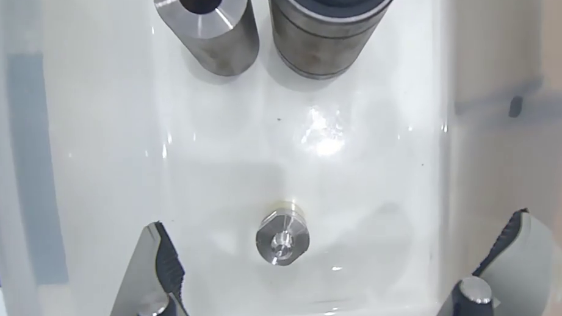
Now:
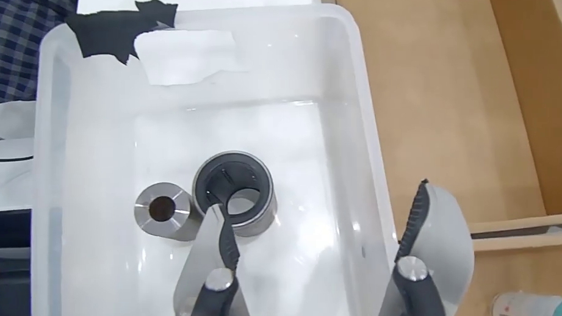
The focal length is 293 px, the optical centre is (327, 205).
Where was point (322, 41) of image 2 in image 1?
out of view
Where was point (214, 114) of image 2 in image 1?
out of view
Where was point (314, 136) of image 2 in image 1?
out of view
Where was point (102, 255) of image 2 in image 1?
[103, 82]
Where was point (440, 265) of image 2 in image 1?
moved
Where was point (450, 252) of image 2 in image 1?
moved
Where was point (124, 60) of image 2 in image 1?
out of view
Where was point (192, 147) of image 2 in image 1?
out of view
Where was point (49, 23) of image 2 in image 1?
out of view
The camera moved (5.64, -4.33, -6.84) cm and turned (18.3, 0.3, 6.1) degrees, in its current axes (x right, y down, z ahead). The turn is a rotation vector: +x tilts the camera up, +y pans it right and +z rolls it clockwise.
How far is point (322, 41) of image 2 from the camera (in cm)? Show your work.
Match in image 1: out of view, so can't triangulate
Estimated depth: about 21.2 cm
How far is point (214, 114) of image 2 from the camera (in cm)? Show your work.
Match in image 1: out of view, so can't triangulate
Estimated depth: about 27.0 cm
